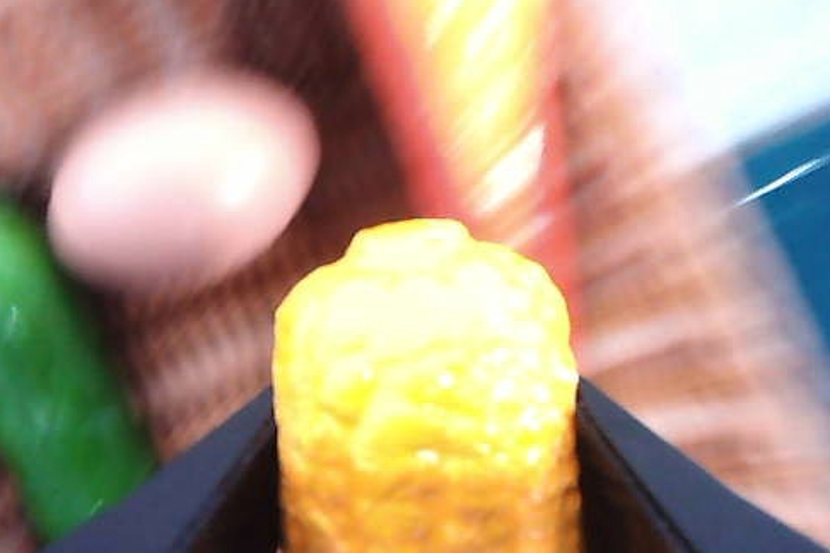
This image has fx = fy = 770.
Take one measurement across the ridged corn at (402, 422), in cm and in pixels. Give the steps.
Physical size ≈ 3.8 cm
Edge pixels: (276, 428), (575, 416)
Size in pixels = √((575 - 276)² + (428 - 416)²) = 299 px
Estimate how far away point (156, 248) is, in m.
0.177
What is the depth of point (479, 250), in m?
0.103
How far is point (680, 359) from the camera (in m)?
0.171
